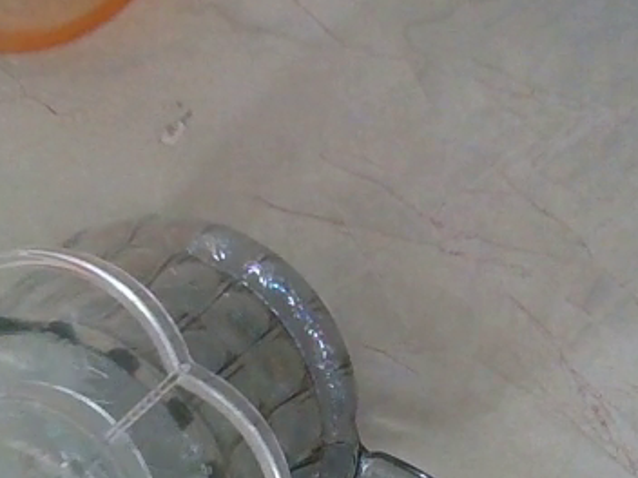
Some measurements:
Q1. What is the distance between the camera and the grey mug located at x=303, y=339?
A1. ~20.0 centimeters

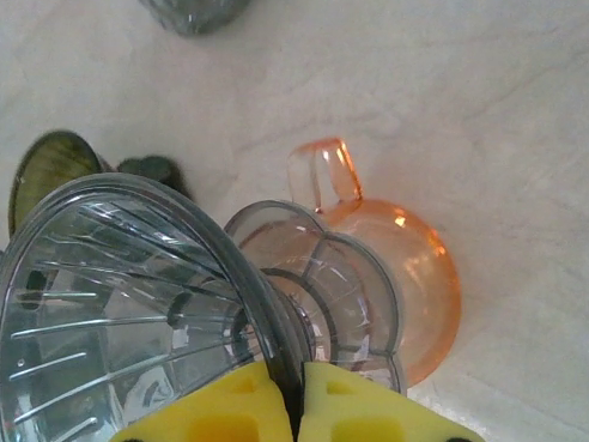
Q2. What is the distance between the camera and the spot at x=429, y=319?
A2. ~24.6 centimeters

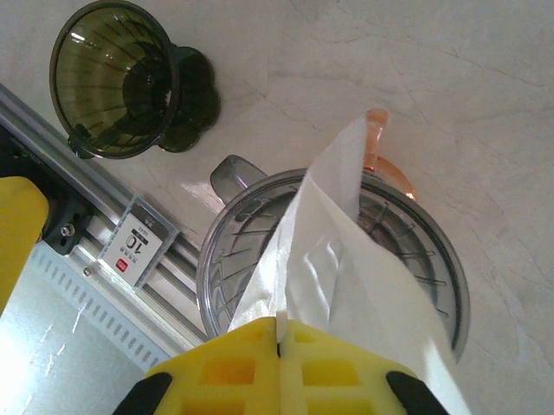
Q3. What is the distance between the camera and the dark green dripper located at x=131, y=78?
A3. ~28.3 centimeters

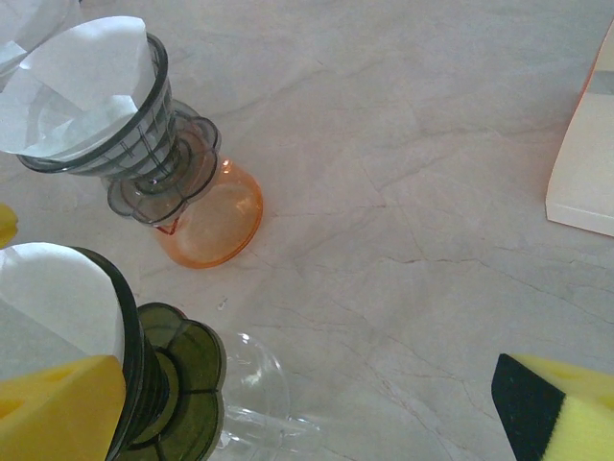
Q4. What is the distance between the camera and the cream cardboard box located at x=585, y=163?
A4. ~27.5 centimeters

